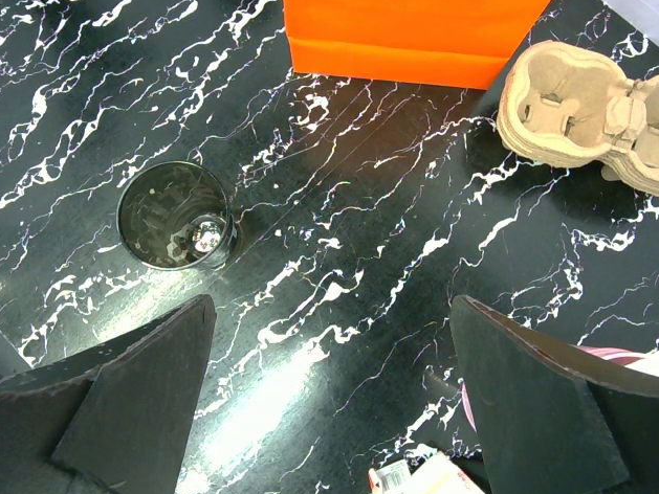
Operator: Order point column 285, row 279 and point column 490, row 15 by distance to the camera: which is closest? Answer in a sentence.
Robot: Of the two, point column 285, row 279 and point column 490, row 15, the one nearest the camera is point column 490, row 15.
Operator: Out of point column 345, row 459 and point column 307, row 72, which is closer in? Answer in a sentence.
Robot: Of point column 345, row 459 and point column 307, row 72, the camera is closer to point column 345, row 459.
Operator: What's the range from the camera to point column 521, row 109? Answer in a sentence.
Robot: The camera sees point column 521, row 109 at a depth of 15 inches.
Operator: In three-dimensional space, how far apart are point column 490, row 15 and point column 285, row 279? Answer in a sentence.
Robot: A straight line from point column 490, row 15 to point column 285, row 279 would be 11 inches long.
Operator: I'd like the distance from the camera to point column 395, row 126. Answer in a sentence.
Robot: Looking through the camera, point column 395, row 126 is about 17 inches away.
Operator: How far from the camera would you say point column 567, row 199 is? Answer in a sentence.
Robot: The camera is separated from point column 567, row 199 by 16 inches.
